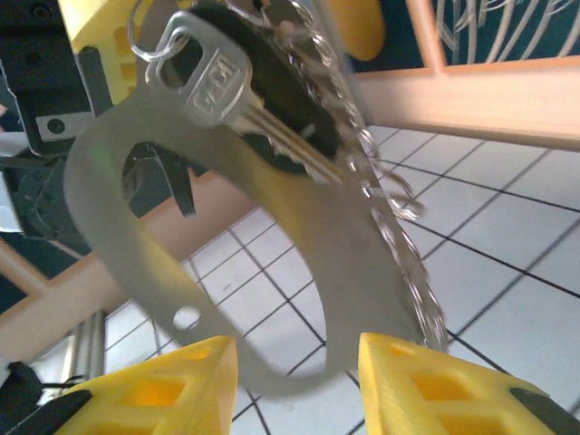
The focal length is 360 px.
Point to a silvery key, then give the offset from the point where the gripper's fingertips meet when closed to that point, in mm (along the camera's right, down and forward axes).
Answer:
(217, 82), offset (-18, -65, -15)

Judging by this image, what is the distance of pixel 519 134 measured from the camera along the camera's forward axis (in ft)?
1.76

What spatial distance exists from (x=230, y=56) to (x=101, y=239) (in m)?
0.06

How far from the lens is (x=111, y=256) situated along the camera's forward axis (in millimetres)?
93

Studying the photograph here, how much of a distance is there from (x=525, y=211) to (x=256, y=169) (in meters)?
0.44

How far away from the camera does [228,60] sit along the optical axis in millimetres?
76

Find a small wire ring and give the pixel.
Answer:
(148, 41)

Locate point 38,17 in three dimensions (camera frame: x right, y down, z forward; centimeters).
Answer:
(-9.0, -7.3, 12.7)

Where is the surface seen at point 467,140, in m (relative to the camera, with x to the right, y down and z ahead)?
(0.293, -0.133, 0.588)

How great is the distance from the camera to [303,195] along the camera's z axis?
0.299 ft

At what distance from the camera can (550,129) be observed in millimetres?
493

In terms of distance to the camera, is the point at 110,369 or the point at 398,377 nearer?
the point at 398,377

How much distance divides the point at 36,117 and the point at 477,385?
0.541ft

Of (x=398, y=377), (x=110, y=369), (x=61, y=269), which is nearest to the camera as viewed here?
(x=398, y=377)

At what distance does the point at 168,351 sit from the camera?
53.6 cm

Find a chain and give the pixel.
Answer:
[390, 199]

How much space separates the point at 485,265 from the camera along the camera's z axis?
0.39 m

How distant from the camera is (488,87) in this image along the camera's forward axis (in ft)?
1.75

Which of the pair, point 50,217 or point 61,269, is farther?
point 61,269

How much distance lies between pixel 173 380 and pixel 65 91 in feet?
0.40
